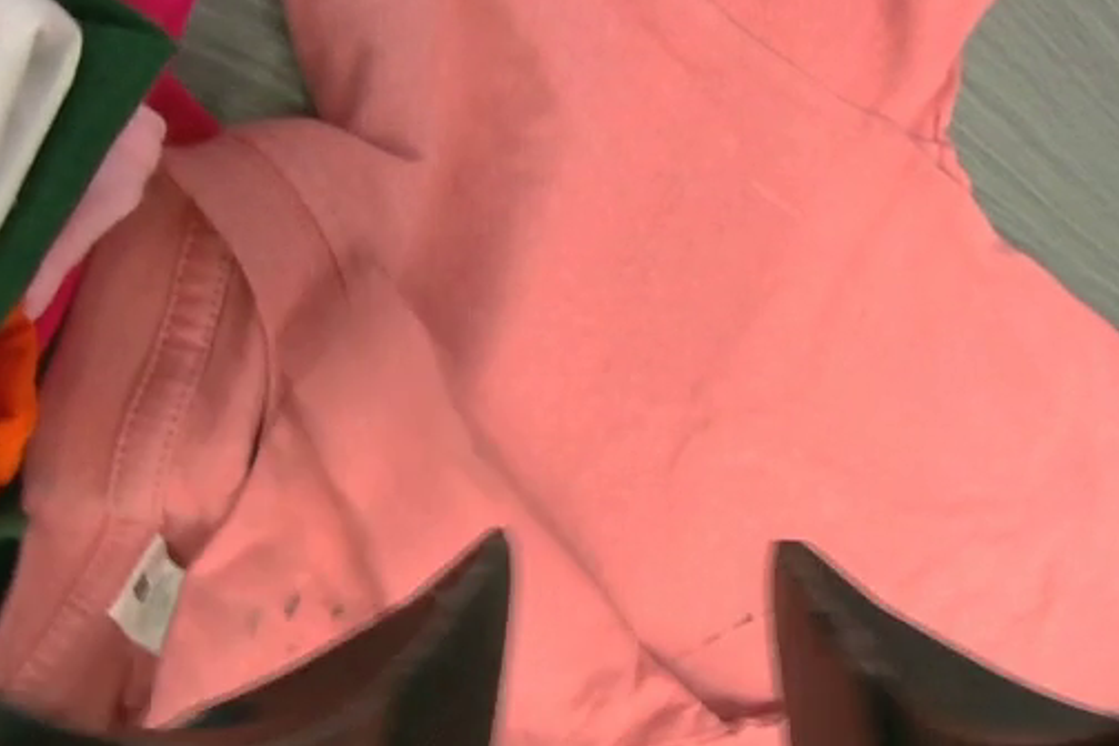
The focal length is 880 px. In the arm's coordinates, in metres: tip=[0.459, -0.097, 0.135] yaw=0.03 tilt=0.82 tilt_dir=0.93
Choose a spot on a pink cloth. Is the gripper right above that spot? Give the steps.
Pink cloth: pixel (112, 198)
Where the gripper would land: (421, 422)
Error right in the picture ~ -0.067 m
Error up in the picture ~ 0.059 m
Picture right, in the arm's axes = (cos(yaw), sin(yaw)) = (cos(0.03), sin(0.03)) = (1.000, 0.030)
Picture up, in the arm's axes = (-sin(yaw), cos(yaw)) = (-0.030, 1.000)
Move = error right * picture right + error up * picture up = -0.067 * (1.000, 0.030) + 0.059 * (-0.030, 1.000) = (-0.069, 0.057) m
Target = tip + move = (0.459, -0.097) + (-0.069, 0.057) = (0.390, -0.040) m
Length of the move = sqrt((-0.069)**2 + 0.057**2) = 0.089 m
Lined up (within 0.02 m)? 0.089 >= 0.02, so no
